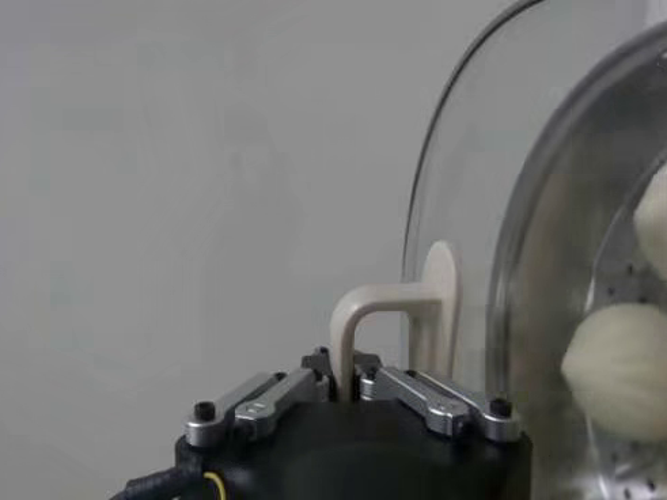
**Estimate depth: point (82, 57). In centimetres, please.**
48.8

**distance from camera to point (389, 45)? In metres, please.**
0.486

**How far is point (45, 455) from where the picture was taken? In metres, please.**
0.510

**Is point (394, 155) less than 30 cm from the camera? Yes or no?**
No

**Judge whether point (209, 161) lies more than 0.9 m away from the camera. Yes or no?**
No

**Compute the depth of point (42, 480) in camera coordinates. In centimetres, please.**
51.0

